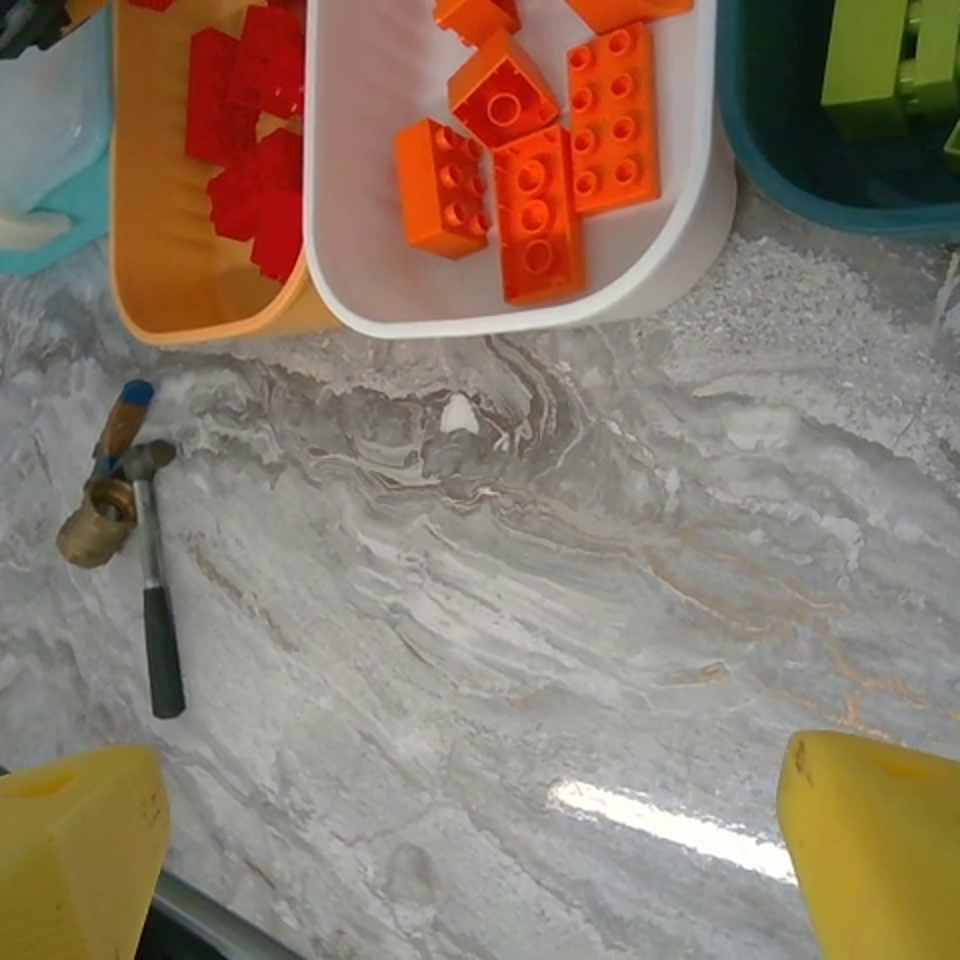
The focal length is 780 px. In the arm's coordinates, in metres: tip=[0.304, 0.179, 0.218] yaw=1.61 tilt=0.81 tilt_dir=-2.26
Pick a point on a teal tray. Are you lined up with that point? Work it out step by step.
Teal tray: pixel (893, 189)
Where the gripper would land if it went straight down: (856, 613)
Error right in the image ≈ 0.019 m
Error up in the image ≈ 0.132 m
Image right, in the arm's axes = (cos(yaw), sin(yaw)) = (cos(1.61), sin(1.61)) = (-0.039, 0.999)
Image up, in the arm's axes = (-sin(yaw), cos(yaw)) = (-0.999, -0.039)
Move = error right * image right + error up * image up = 0.019 * (-0.039, 0.999) + 0.132 * (-0.999, -0.039) = (-0.133, 0.014) m
Goal = tip + move = (0.304, 0.179) + (-0.133, 0.014) = (0.171, 0.193) m
Length of the move = sqrt((-0.133)^2 + 0.014^2) = 0.134 m
Lined up (within 0.02 m)? 0.134 >= 0.02, so no
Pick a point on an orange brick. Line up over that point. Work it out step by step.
Orange brick: pixel (613, 69)
Where the gripper would land if it went straight down: (856, 613)
Error right in the image ≈ -0.068 m
Error up in the image ≈ 0.200 m
Image right, in the arm's axes = (cos(yaw), sin(yaw)) = (cos(1.61), sin(1.61)) = (-0.039, 0.999)
Image up, in the arm's axes = (-sin(yaw), cos(yaw)) = (-0.999, -0.039)
Move = error right * image right + error up * image up = -0.068 * (-0.039, 0.999) + 0.200 * (-0.999, -0.039) = (-0.197, -0.076) m
Goal = tip + move = (0.304, 0.179) + (-0.197, -0.076) = (0.107, 0.103) m
Length of the move = sqrt((-0.197)^2 + (-0.076)^2) = 0.211 m
Lined up to begin with (within 0.02 m)? 0.211 >= 0.02, so no
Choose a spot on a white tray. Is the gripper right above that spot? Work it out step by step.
White tray: pixel (383, 61)
Where the gripper would land if it went straight down: (856, 613)
Error right in the image ≈ -0.165 m
Error up in the image ≈ 0.232 m
Image right, in the arm's axes = (cos(yaw), sin(yaw)) = (cos(1.61), sin(1.61)) = (-0.039, 0.999)
Image up, in the arm's axes = (-sin(yaw), cos(yaw)) = (-0.999, -0.039)
Move = error right * image right + error up * image up = -0.165 * (-0.039, 0.999) + 0.232 * (-0.999, -0.039) = (-0.225, -0.174) m
Goal = tip + move = (0.304, 0.179) + (-0.225, -0.174) = (0.079, 0.005) m
Length of the move = sqrt((-0.225)^2 + (-0.174)^2) = 0.284 m
Lined up (within 0.02 m)? 0.284 >= 0.02, so no
